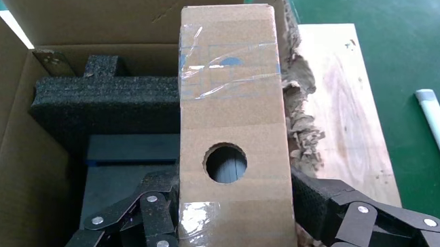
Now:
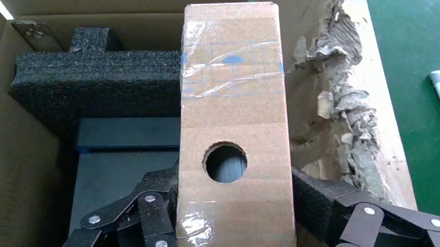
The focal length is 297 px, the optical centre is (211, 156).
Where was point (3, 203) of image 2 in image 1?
[21, 211]
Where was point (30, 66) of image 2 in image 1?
[48, 89]
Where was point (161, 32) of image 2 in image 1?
[164, 59]
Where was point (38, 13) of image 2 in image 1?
[55, 44]
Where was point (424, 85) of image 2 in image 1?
[410, 103]
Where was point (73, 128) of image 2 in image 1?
[82, 144]
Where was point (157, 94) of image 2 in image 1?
[159, 114]
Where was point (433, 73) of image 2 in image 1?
[418, 92]
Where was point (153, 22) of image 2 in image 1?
[156, 51]
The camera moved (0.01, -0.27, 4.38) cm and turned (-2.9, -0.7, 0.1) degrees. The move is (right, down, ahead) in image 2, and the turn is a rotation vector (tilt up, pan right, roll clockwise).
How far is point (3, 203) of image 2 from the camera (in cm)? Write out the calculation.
In image 1: (21, 211)
Lens distortion: small
With the camera's turn undone = (21, 211) rotated by (2.9, 0.7, -0.1) degrees = (28, 196)
Shift in x = 28 - 3 = 25 px
Pixels from centre = 28 - 211 = -183 px
Depth = (focal length * move right - pixels from centre * move ahead) / shift = (297 * 0.01 - (-183) * 4.38) / 25 = (2.97 - (-801.54)) / 25 = 804.51 / 25 = 32.2 cm
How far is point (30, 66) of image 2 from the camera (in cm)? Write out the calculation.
In image 1: (48, 89)
Lens distortion: small
With the camera's turn undone = (48, 89) rotated by (2.9, 0.7, -0.1) degrees = (51, 74)
Shift in x = 51 - 30 = 21 px
Pixels from centre = 51 - 211 = -160 px
Depth = (focal length * move right - pixels from centre * move ahead) / shift = (297 * 0.01 - (-160) * 4.38) / 21 = (2.97 - (-700.8)) / 21 = 703.77 / 21 = 33.5 cm
